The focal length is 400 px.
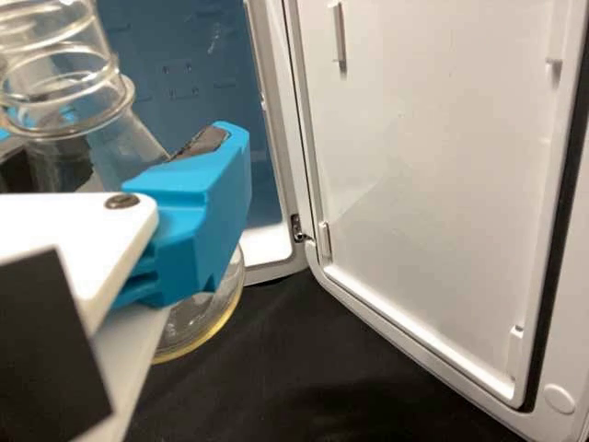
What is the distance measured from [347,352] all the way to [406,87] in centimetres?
21.6

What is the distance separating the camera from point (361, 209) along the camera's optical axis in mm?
315

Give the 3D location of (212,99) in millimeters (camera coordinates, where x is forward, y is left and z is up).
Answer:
(547, 107, 166)

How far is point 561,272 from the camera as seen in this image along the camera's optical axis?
0.19 meters

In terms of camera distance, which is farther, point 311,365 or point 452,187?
point 311,365

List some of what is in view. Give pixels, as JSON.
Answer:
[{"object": "flask", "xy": [70, 83]}]

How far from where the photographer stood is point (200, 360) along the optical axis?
35.9cm

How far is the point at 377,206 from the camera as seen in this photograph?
0.973 ft

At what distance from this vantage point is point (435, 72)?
0.701ft

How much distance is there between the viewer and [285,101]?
349 mm

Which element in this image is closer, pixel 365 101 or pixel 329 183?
pixel 365 101

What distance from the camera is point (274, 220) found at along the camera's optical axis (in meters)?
0.51

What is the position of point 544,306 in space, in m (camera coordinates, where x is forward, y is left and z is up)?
(0.204, -0.127, -0.042)

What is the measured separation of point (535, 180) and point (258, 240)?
0.33 metres

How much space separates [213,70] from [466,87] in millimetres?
403

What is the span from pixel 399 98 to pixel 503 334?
0.499 ft

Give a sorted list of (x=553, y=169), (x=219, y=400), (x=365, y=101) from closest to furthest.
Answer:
(x=553, y=169)
(x=365, y=101)
(x=219, y=400)

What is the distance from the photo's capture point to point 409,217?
0.892 ft
